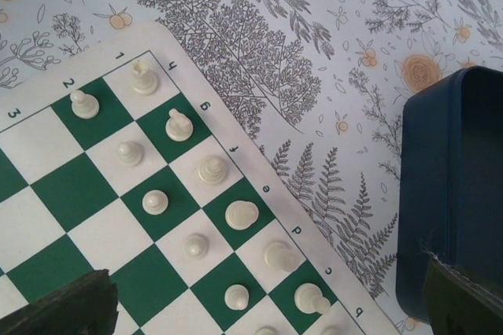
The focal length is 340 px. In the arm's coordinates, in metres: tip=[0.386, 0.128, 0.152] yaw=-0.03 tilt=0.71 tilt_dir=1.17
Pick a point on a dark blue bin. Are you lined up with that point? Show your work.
Dark blue bin: at (501, 200)
Where the gripper would land if it went straight down: (219, 260)
Offset right in the image ≈ 0.245 m
Offset up in the image ≈ 0.047 m
Image right, in the arm's axes = (cos(yaw), sin(yaw)) = (cos(-0.03), sin(-0.03)) = (1.000, -0.030)
Image up, in the arm's axes = (-sin(yaw), cos(yaw)) = (0.030, 1.000)
Move = offset right × image right + offset up × image up = 0.245 × (1.000, -0.030) + 0.047 × (0.030, 1.000) = (0.246, 0.040) m
Goal = tip + move = (0.386, 0.128) + (0.246, 0.040) = (0.632, 0.168) m
Length of the move = √(0.246² + 0.040²) = 0.249 m
Lined up (within 0.02 m)? 0.249 ≥ 0.02, so no
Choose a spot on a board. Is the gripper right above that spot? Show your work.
Board: at (42, 219)
Where the gripper would land if it went straight down: (219, 260)
Offset right in the image ≈ -0.108 m
Offset up in the image ≈ 0.026 m
Image right, in the arm's axes = (cos(yaw), sin(yaw)) = (cos(-0.03), sin(-0.03)) = (1.000, -0.030)
Image up, in the arm's axes = (-sin(yaw), cos(yaw)) = (0.030, 1.000)
Move = offset right × image right + offset up × image up = -0.108 × (1.000, -0.030) + 0.026 × (0.030, 1.000) = (-0.107, 0.029) m
Goal = tip + move = (0.386, 0.128) + (-0.107, 0.029) = (0.279, 0.157) m
Length of the move = √((-0.107)² + 0.029²) = 0.111 m
Lined up (within 0.02 m)? 0.111 ≥ 0.02, so no
